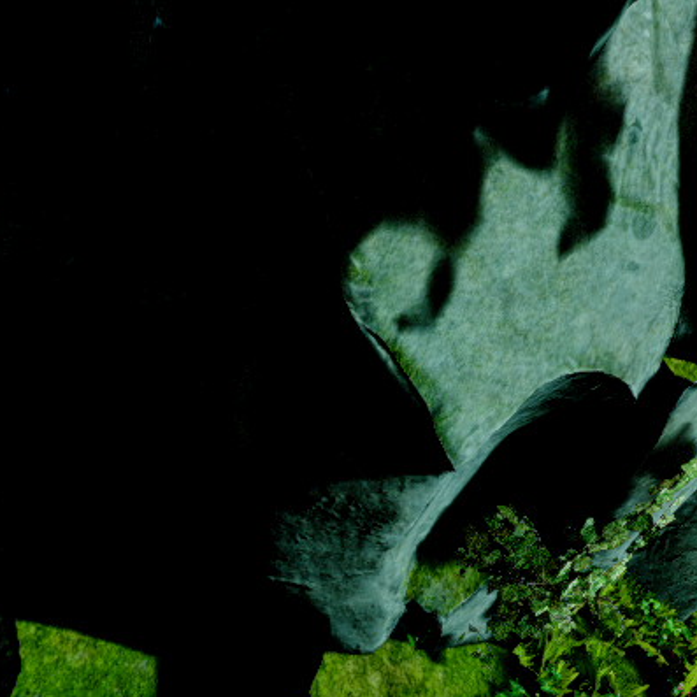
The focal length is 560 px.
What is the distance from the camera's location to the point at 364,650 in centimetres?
360

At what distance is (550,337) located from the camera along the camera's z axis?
97.8 inches

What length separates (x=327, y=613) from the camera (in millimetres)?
3446

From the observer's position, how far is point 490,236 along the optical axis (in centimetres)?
220

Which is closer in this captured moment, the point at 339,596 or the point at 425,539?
the point at 339,596

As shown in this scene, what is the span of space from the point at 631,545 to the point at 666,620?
1552 millimetres

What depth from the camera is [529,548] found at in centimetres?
329

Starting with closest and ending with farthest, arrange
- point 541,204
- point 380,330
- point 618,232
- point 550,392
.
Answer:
1. point 380,330
2. point 541,204
3. point 618,232
4. point 550,392

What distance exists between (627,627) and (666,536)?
2.73ft

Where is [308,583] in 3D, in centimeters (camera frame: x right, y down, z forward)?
(-21, 138, 327)

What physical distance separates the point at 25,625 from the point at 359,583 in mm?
2509

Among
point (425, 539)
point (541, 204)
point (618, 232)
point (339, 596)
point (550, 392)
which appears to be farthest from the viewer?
point (425, 539)

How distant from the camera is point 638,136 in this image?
2407 mm

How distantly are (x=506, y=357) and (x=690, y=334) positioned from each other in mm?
1232

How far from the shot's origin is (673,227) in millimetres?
2612

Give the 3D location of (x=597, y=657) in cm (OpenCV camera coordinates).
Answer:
(192, 237, 396)

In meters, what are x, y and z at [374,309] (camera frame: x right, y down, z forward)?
(0.11, -0.14, 2.07)

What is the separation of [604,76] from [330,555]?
270 centimetres

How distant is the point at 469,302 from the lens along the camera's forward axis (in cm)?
224

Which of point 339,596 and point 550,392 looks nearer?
point 550,392

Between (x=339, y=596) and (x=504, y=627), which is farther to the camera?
(x=504, y=627)

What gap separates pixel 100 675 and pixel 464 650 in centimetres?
249

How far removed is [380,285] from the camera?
206cm
